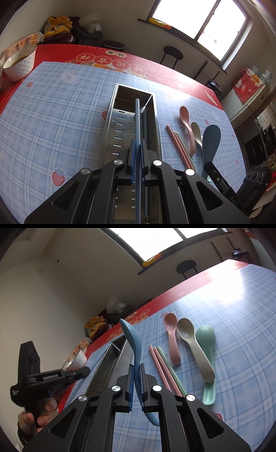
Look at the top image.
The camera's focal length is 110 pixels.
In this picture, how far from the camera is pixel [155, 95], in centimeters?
32.1 cm

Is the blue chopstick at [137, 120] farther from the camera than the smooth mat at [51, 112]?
No

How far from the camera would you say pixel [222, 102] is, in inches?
58.1 in

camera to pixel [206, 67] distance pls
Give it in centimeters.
118.9 cm

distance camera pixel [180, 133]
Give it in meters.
0.261 m

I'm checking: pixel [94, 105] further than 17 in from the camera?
No

